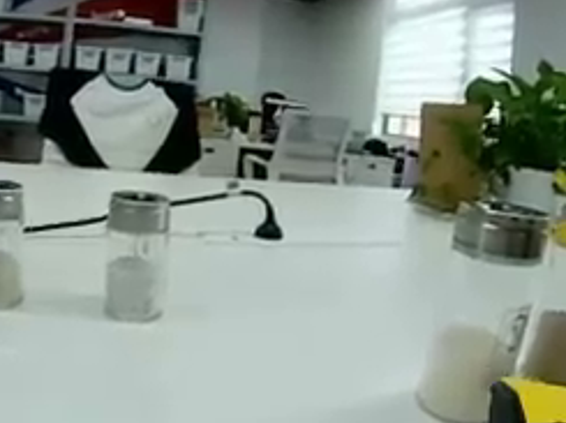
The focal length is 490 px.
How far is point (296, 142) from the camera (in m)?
2.659
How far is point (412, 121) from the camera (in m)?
3.727
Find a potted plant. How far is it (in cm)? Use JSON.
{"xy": [546, 130], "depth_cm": 80.0}
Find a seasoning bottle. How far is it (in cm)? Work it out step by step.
Location: (135, 216)
Endpoints: (108, 255), (168, 258)
Size in the image = √((168 − 108)² + (258 − 255)²) = 60 px
Physical size ≈ 4.2 cm
Depth = focal length × physical size / size in the image = 490 × 4.2 / 60 = 34.3 cm
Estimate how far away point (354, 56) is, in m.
4.604
